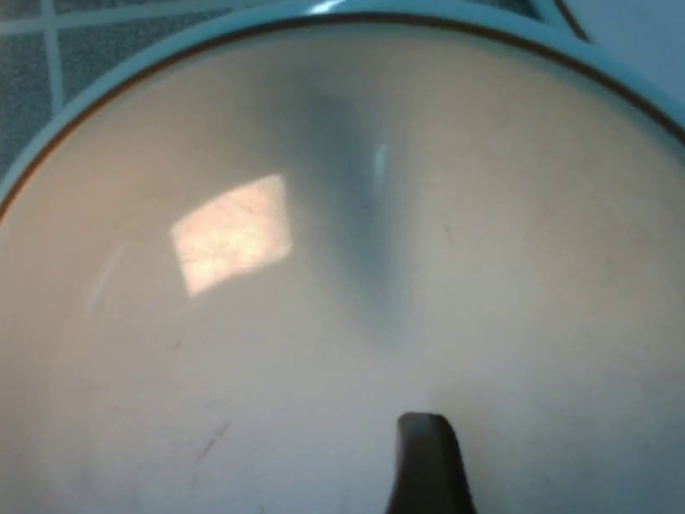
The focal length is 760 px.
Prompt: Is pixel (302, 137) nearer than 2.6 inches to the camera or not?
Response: No

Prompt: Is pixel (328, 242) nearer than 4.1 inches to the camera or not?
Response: No

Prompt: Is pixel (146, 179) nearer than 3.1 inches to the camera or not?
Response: No

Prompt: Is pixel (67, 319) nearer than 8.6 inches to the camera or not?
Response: Yes

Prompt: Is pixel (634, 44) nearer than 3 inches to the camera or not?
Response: No

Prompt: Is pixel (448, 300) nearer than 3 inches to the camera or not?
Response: No

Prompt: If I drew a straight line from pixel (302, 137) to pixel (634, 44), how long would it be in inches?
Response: 2.0 inches

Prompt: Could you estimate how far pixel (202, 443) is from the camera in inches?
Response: 5.6 inches

